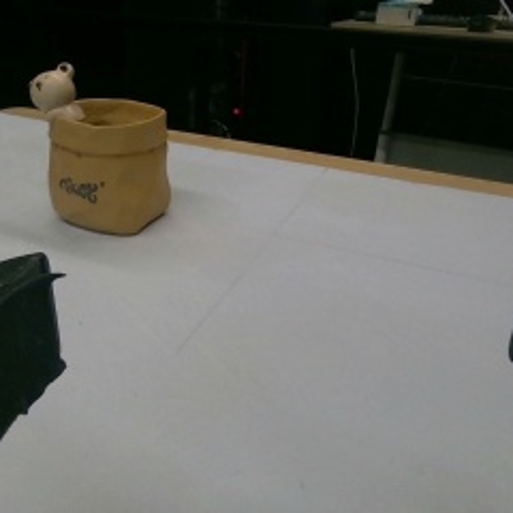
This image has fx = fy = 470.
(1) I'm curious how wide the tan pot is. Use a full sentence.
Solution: The breadth of the tan pot is about 0.077 meters.
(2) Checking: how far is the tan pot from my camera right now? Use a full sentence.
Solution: In camera coordinates, the tan pot has a depth of 0.301 meters.
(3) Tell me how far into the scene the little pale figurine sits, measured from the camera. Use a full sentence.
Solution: The z-distance from the camera to the little pale figurine is 0.288 meters.
